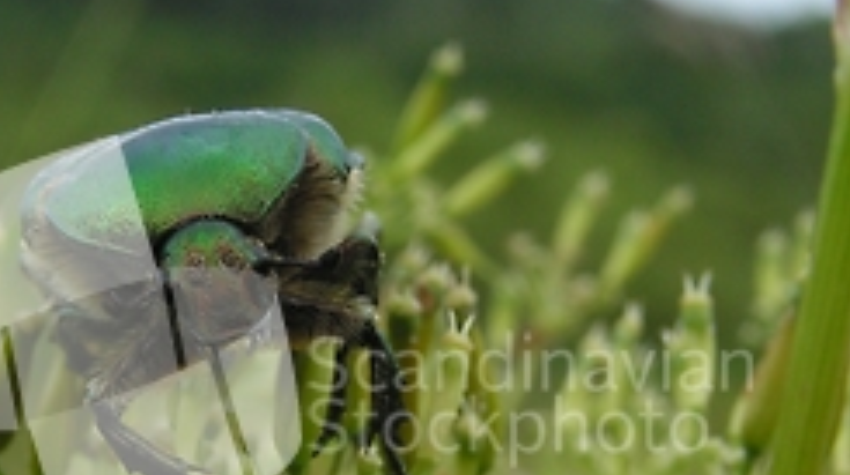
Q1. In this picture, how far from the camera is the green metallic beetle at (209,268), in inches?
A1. 3.6 inches.

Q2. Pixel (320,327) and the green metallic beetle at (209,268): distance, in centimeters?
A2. 0.5 centimeters.

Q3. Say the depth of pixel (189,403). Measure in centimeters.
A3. 9.5 centimeters.

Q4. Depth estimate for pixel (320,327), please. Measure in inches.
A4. 3.6 inches.

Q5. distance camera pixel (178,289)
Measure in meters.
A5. 0.092 meters.

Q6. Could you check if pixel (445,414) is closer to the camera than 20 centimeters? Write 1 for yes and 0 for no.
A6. 1

